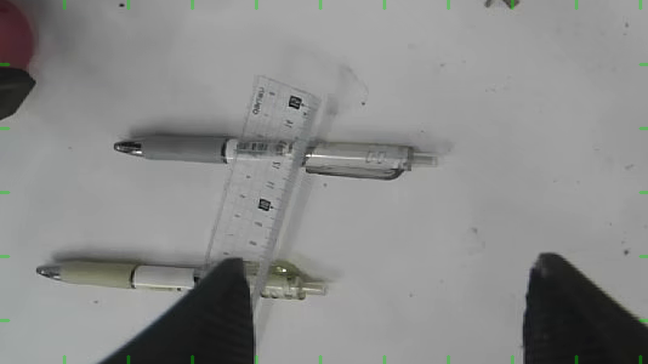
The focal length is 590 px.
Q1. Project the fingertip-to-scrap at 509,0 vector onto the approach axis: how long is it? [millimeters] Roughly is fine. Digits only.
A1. 143

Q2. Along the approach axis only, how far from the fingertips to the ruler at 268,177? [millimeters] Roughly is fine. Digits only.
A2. 144

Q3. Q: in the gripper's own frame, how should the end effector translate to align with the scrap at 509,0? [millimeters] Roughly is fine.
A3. right 53, up 28

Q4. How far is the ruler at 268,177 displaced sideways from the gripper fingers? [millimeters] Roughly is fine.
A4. left 51

